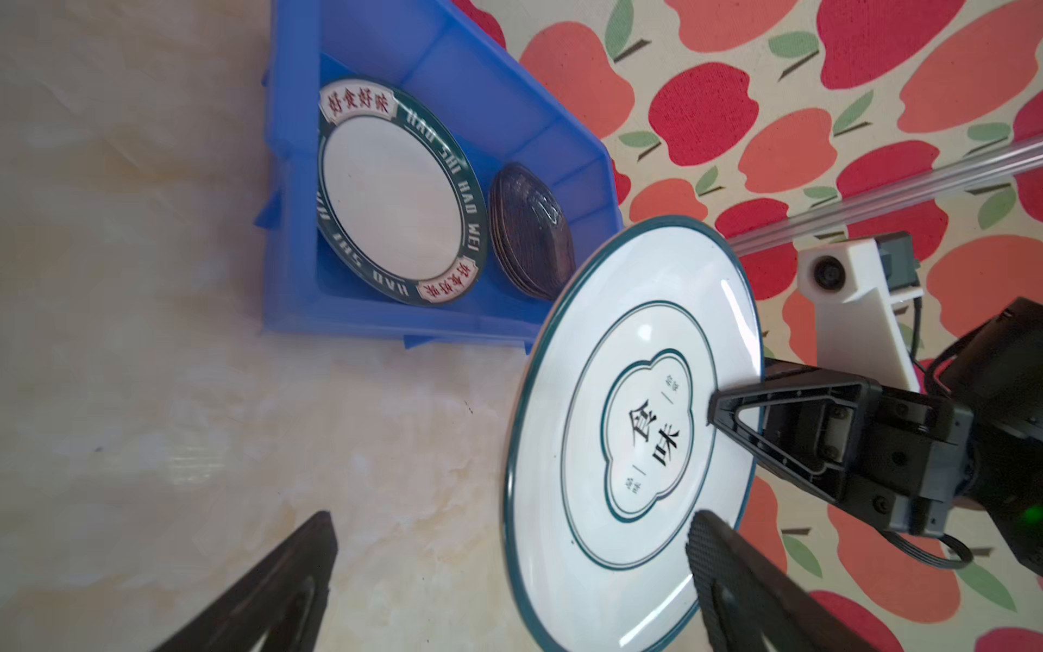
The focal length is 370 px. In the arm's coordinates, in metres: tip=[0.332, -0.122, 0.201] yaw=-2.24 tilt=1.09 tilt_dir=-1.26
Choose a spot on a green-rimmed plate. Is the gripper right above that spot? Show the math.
Green-rimmed plate: pixel (621, 460)
Going straight down, the gripper lands at: (273, 495)
Error right in the image ≈ 0.075 m
Error up in the image ≈ 0.016 m
Image right, in the arm's axes = (cos(yaw), sin(yaw)) = (cos(-2.24), sin(-2.24)) = (-0.620, -0.784)
Image up, in the arm's axes = (-sin(yaw), cos(yaw)) = (0.784, -0.620)
Move = error right × image right + error up × image up = 0.075 × (-0.620, -0.784) + 0.016 × (0.784, -0.620) = (-0.034, -0.069) m
New position = tip + move = (0.332, -0.122) + (-0.034, -0.069) = (0.298, -0.191) m
Distance to move = √((-0.034)² + (-0.069)²) = 0.077 m
Lined up (within 0.02 m)? 0.077 ≥ 0.02, so no
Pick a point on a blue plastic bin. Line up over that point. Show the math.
Blue plastic bin: pixel (414, 44)
Going straight down, the gripper lands at: (273, 495)
Error right in the image ≈ 0.019 m
Error up in the image ≈ 0.313 m
Image right, in the arm's axes = (cos(yaw), sin(yaw)) = (cos(-2.24), sin(-2.24)) = (-0.620, -0.784)
Image up, in the arm's axes = (-sin(yaw), cos(yaw)) = (0.784, -0.620)
Move = error right × image right + error up × image up = 0.019 × (-0.620, -0.784) + 0.313 × (0.784, -0.620) = (0.234, -0.209) m
New position = tip + move = (0.332, -0.122) + (0.234, -0.209) = (0.566, -0.331) m
Distance to move = √(0.234² + (-0.209)²) = 0.314 m
Lined up before moving (within 0.02 m)? 0.314 ≥ 0.02, so no
